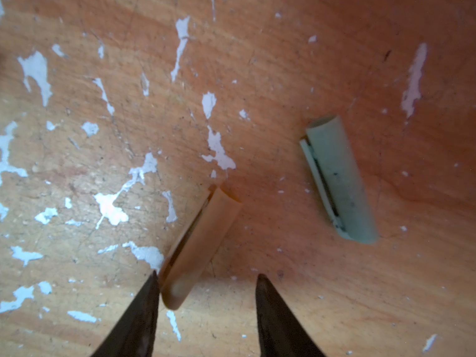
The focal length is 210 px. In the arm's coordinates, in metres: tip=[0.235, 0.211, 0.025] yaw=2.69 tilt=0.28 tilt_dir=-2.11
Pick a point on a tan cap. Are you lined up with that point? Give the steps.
Tan cap: pixel (201, 244)
Where the gripper would land: (204, 268)
Error right in the picture ≈ -0.002 m
Error up in the picture ≈ 0.019 m
Picture right, in the arm's axes = (cos(yaw), sin(yaw)) = (cos(2.69), sin(2.69)) = (-0.900, 0.436)
Picture up, in the arm's axes = (-sin(yaw), cos(yaw)) = (-0.436, -0.900)
Move = error right × picture right + error up × picture up = -0.002 × (-0.900, 0.436) + 0.019 × (-0.436, -0.900) = (-0.006, -0.018) m
Target = tip + move = (0.235, 0.211) + (-0.006, -0.018) = (0.229, 0.193) m
Distance to move = √((-0.006)² + (-0.018)²) = 0.019 m
Lined up (within 0.02 m)? 0.019 < 0.02, so yes
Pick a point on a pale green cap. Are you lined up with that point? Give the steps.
Pale green cap: pixel (339, 180)
Where the gripper would land: (204, 268)
Error right in the picture ≈ 0.056 m
Error up in the picture ≈ 0.046 m
Picture right, in the arm's axes = (cos(yaw), sin(yaw)) = (cos(2.69), sin(2.69)) = (-0.900, 0.436)
Picture up, in the arm's axes = (-sin(yaw), cos(yaw)) = (-0.436, -0.900)
Move = error right × picture right + error up × picture up = 0.056 × (-0.900, 0.436) + 0.046 × (-0.436, -0.900) = (-0.070, -0.017) m
Target = tip + move = (0.235, 0.211) + (-0.070, -0.017) = (0.165, 0.194) m
Distance to move = √((-0.070)² + (-0.017)²) = 0.072 m
Lined up (within 0.02 m)? 0.072 ≥ 0.02, so no
